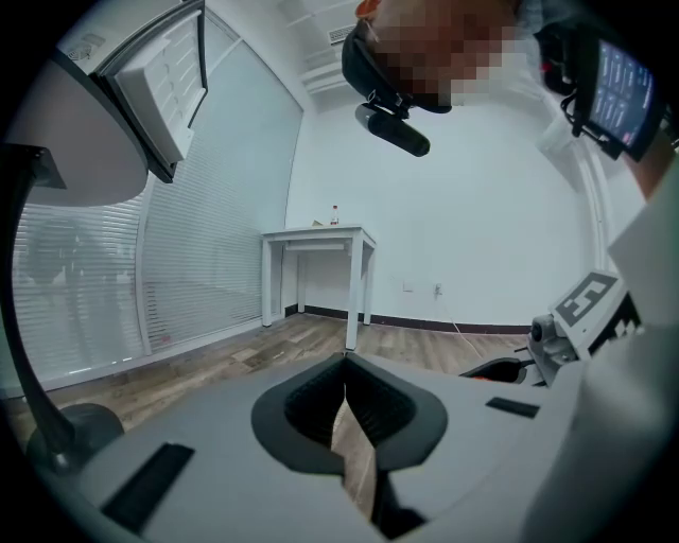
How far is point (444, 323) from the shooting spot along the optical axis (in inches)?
49.19

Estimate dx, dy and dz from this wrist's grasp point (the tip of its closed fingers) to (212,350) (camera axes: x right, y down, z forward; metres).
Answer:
(-0.734, 0.384, 0.598)

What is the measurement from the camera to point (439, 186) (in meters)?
1.23

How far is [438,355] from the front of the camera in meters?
0.85

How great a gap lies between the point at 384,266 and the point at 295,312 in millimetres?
1026

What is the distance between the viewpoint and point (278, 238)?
111.5 cm

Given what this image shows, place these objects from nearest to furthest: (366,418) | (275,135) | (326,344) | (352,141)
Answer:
(366,418) → (326,344) → (275,135) → (352,141)

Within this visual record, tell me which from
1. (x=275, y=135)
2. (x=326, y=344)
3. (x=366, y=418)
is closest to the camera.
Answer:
(x=366, y=418)

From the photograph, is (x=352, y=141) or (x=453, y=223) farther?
(x=352, y=141)

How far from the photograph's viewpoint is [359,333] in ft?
3.95

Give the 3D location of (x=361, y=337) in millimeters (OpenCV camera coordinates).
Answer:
(149, 476, 1126)

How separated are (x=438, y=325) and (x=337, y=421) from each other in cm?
123.0

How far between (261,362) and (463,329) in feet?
5.16

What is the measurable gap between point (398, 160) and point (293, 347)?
1.82 metres

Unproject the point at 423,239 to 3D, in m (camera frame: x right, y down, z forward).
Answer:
(0.728, -0.303, 1.298)

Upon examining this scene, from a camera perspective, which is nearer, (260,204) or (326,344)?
(326,344)

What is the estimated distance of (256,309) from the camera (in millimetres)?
1186

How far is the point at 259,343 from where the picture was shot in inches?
35.58

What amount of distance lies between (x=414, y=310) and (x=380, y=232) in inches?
30.12

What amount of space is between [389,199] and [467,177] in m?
0.81

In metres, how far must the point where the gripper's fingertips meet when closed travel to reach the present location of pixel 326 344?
0.98

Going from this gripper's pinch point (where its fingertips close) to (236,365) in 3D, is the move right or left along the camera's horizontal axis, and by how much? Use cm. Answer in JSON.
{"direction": "left", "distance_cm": 52.2}

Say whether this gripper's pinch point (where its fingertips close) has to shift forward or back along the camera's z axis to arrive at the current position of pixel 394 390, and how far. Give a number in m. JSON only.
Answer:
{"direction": "back", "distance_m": 0.050}

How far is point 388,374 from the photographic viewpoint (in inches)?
2.88

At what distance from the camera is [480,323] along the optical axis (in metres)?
1.15

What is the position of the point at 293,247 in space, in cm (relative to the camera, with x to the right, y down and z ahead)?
(-34.9, -19.0, 113.4)

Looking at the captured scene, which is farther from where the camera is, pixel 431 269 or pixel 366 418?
pixel 431 269
